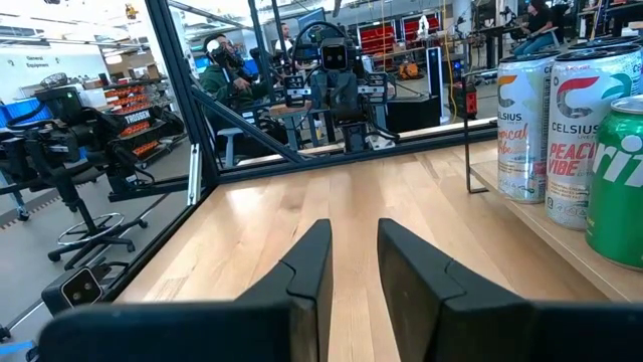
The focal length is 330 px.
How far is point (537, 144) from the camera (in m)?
0.331
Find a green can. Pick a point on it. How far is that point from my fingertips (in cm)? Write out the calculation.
Where the fingertips would meet: at (352, 236), depth ~ 10.9 cm
Green can: at (615, 214), depth ~ 23.9 cm
Forward = object depth - fingertip depth = 23.9 - 10.9 = 13.0 cm
Right of the fingertips ~ 20.8 cm
Down from the fingertips ~ 0.7 cm
Total distance = sqrt(forward**2 + right**2 + down**2) = sqrt(13.0**2 + 20.8**2 + 0.7**2) = 24.5 cm
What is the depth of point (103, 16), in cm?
371.0
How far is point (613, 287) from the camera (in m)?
0.232
